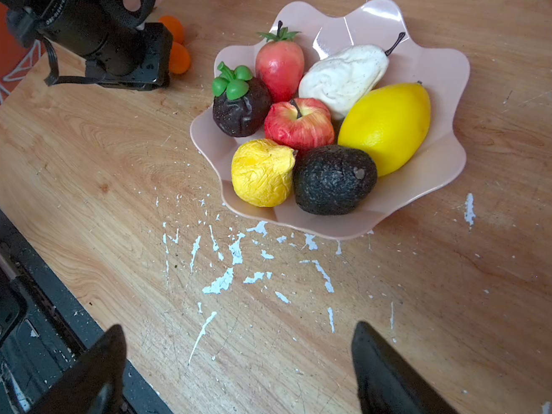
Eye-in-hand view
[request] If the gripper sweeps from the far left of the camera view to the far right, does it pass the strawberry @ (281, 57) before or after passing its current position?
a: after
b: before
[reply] a: after
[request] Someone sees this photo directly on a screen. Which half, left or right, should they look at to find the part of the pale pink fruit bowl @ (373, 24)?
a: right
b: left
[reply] a: right
